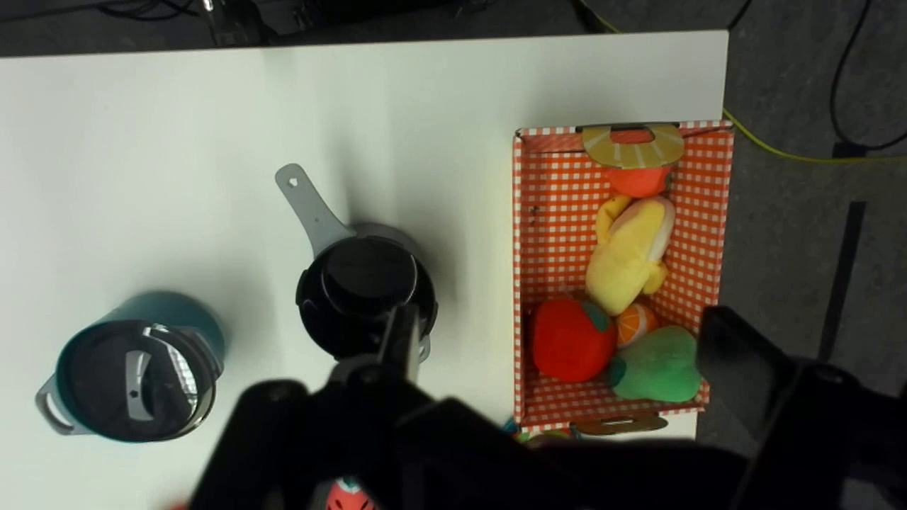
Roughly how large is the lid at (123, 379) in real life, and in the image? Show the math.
Real size ≈ 12.3 cm
Edge pixels: (56, 371), (213, 390)
Size in pixels = √((213 - 56)² + (390 - 371)²) = 158 px
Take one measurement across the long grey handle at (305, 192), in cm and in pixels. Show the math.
Real size ≈ 7.1 cm
Edge pixels: (290, 163), (333, 243)
Size in pixels = √((333 - 290)² + (243 - 163)²) = 91 px
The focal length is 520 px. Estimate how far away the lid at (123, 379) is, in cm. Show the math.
Depth = focal length · real size / size in pixels = 520 · 12.3 / 158 = 40.5 cm
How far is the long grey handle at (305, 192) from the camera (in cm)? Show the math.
Depth = focal length · real size / size in pixels = 520 · 7.1 / 91 = 40.6 cm
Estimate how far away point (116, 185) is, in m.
0.461
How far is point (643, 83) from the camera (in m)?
0.491
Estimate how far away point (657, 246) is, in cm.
45.8
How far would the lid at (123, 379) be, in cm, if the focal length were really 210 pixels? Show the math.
Depth = focal length · real size / size in pixels = 210 · 12.3 / 158 = 16.3 cm
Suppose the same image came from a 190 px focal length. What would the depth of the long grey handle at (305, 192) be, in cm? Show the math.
Depth = focal length · real size / size in pixels = 190 · 7.1 / 91 = 14.8 cm
